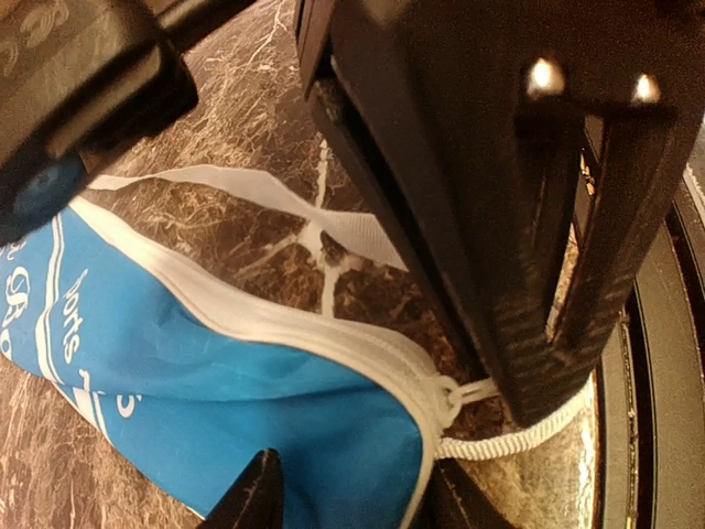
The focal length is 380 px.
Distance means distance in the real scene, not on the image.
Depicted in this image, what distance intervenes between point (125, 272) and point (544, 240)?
19.5 cm

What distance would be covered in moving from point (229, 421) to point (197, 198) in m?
0.15

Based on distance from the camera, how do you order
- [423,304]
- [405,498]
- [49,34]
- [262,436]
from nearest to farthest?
[49,34]
[405,498]
[262,436]
[423,304]

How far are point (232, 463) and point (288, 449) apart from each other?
0.082 feet

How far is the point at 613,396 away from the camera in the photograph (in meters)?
0.09

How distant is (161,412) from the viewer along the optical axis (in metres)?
0.13

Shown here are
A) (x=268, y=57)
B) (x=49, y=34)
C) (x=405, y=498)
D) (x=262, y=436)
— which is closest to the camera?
(x=49, y=34)

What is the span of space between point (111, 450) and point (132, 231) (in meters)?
0.14

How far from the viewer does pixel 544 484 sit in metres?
0.09

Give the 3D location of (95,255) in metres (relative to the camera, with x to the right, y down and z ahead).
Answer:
(-0.158, -0.007, 0.206)

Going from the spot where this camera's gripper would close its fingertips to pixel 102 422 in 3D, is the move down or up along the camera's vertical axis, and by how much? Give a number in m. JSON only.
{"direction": "down", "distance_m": 0.021}

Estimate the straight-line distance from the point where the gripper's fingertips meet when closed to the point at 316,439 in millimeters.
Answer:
12

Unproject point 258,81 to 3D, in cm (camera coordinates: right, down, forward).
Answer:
(-7.1, -15.4, 28.4)

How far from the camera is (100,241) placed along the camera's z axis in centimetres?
21.6

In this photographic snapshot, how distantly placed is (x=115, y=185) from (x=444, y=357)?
314mm

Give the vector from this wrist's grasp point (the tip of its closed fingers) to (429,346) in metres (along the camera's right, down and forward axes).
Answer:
(0.027, -0.026, 0.034)

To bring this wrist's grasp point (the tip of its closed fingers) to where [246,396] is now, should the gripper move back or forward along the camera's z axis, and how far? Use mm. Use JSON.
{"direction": "forward", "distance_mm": 21}

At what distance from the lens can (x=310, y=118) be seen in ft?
0.73

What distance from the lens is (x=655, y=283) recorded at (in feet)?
0.34

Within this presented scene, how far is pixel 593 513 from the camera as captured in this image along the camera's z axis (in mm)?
78

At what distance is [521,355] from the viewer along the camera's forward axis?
0.197ft

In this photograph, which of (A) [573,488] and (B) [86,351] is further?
(B) [86,351]

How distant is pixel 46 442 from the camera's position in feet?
0.57

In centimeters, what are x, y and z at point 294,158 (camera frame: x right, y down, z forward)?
(-2.7, -6.1, 20.8)

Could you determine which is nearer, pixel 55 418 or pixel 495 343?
pixel 495 343

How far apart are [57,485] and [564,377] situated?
25.6cm

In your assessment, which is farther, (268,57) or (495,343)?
(268,57)
